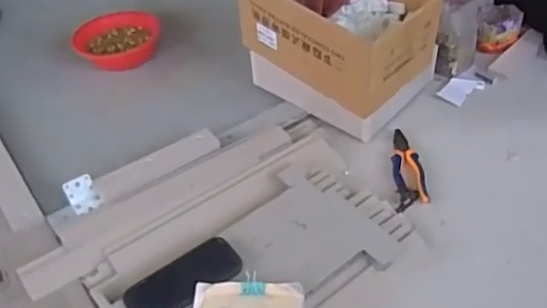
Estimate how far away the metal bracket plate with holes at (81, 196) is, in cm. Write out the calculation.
Edge pixels: (74, 178), (89, 211)
Real size ≈ 6.4 cm
Apparent size = √((89 - 74)² + (211 - 178)²) = 36 px
Focal length ≈ 600 px
Depth = focal length · real size / apparent size = 600 · 6.4 / 36 = 106.7 cm
